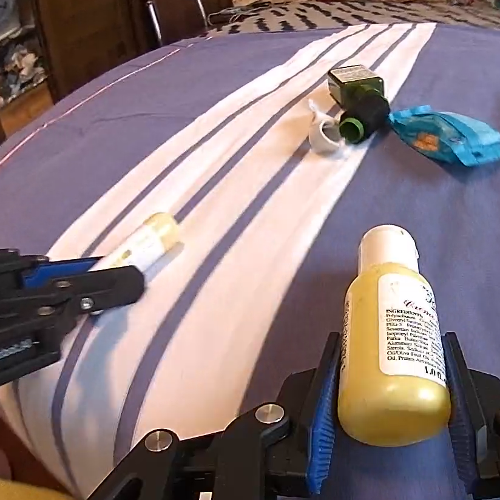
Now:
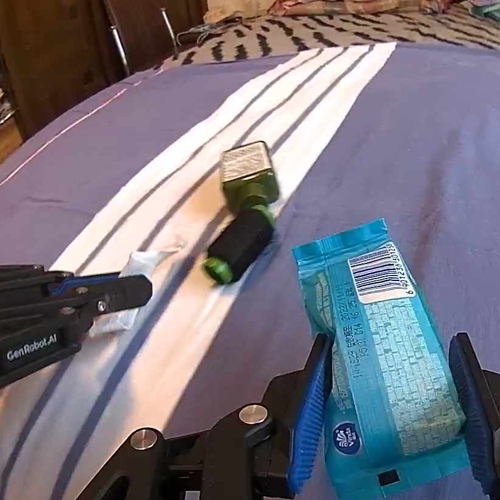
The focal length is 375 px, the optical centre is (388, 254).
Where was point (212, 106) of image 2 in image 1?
[283, 57]
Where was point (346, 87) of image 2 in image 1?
[405, 50]
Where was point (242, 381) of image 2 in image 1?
[391, 192]
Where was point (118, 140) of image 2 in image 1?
[192, 79]
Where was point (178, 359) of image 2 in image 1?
[326, 184]
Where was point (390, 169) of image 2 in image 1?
[463, 96]
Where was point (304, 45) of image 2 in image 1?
[348, 22]
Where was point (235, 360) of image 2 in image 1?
[380, 182]
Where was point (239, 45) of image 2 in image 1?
[281, 21]
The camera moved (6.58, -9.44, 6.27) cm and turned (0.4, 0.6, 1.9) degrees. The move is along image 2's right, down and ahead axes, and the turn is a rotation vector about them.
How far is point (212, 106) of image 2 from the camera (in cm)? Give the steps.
Same point in image 1: (283, 57)
Lens distortion: too large to triangulate
Depth: about 45.7 cm
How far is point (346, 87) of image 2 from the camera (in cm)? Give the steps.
Same point in image 1: (405, 50)
Lens distortion: too large to triangulate
Depth: about 46.2 cm
